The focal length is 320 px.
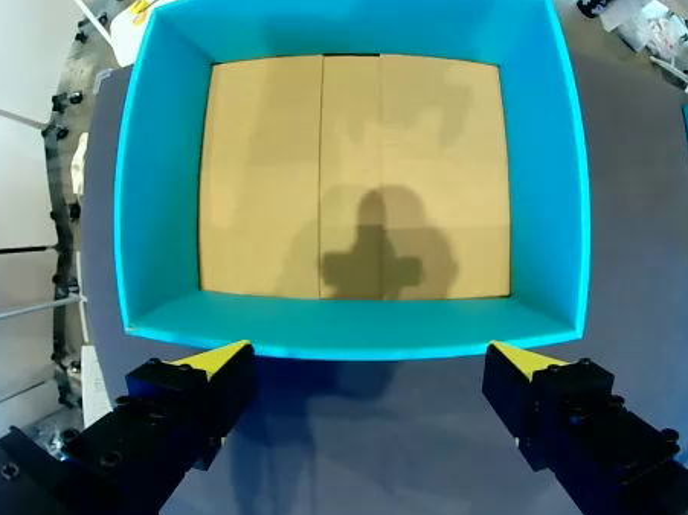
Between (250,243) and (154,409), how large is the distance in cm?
29.9

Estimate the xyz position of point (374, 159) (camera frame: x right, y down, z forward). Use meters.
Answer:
(0.032, -0.104, 0.329)

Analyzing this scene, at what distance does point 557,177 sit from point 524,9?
0.527 feet

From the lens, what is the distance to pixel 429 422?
0.358 meters

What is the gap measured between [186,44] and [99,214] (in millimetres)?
274

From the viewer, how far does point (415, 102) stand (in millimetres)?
317

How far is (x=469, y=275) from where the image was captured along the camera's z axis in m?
0.330

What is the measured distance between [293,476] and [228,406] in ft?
1.317

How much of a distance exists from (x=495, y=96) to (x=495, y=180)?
0.101m

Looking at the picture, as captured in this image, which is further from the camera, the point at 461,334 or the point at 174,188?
the point at 174,188

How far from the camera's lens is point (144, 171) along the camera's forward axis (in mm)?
242

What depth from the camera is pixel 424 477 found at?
368 mm

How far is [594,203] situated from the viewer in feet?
1.033

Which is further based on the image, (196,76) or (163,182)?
(196,76)

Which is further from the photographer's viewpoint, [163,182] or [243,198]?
[243,198]

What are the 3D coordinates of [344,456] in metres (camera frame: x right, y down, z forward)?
(-0.005, 0.266, 0.372)

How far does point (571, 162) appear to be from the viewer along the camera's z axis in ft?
0.641

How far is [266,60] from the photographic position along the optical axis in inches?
12.76

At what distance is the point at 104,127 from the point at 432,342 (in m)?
0.521

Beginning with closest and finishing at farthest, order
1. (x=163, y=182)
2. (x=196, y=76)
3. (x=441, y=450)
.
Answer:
1. (x=163, y=182)
2. (x=196, y=76)
3. (x=441, y=450)

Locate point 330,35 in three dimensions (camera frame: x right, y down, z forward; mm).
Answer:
(-19, -230, 279)

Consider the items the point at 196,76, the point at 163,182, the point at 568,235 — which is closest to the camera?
the point at 568,235

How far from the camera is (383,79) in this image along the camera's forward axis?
317 millimetres
